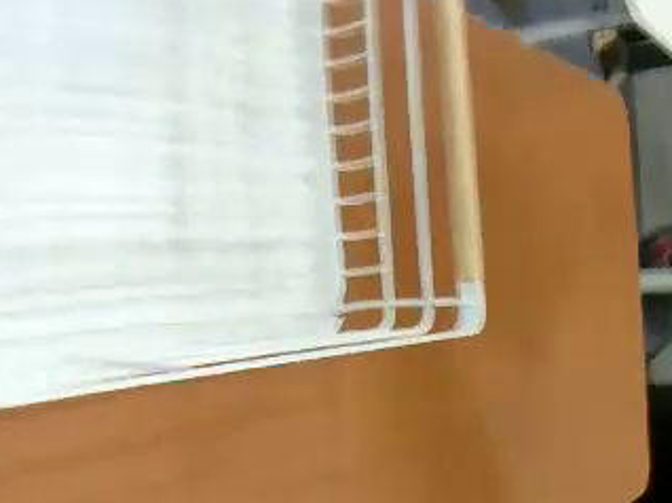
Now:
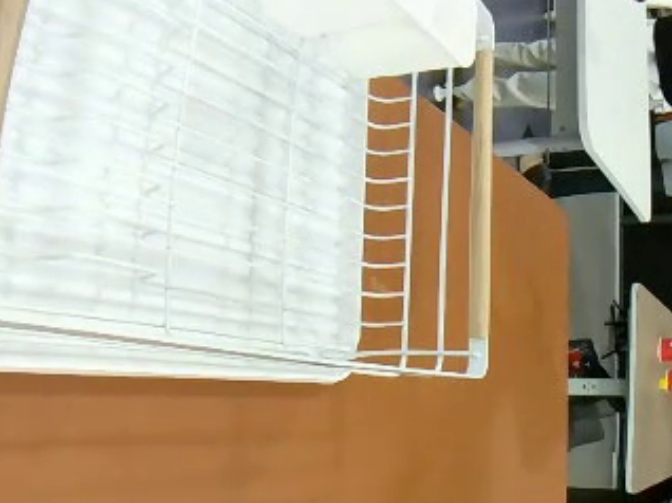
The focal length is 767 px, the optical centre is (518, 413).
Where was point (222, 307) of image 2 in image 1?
[143, 288]
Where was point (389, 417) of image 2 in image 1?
[399, 369]
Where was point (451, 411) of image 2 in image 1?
[485, 345]
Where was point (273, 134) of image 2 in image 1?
[191, 67]
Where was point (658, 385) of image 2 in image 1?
out of view
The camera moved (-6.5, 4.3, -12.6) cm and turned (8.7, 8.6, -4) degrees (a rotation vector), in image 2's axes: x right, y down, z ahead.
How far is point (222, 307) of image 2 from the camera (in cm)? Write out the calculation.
Same point in image 1: (143, 288)
Lens distortion: too large to triangulate
Estimated depth ≈ 49.4 cm
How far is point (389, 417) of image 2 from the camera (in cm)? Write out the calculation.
Same point in image 1: (399, 369)
Lens distortion: small
Without the rotation = (399, 369) rotated by (-8.7, -8.6, 4) degrees = (276, 474)
Shift in x = 276 - 389 = -113 px
Pixels from centre = 276 - 518 = -242 px
Depth = (focal length · move right - pixels from centre · move ahead) / shift = (767 · (-6.5) - (-242) · (-12.6)) / (-113) = (-4985.5 - 3049.2) / (-113) = -8034.7 / (-113) = 71.1 cm
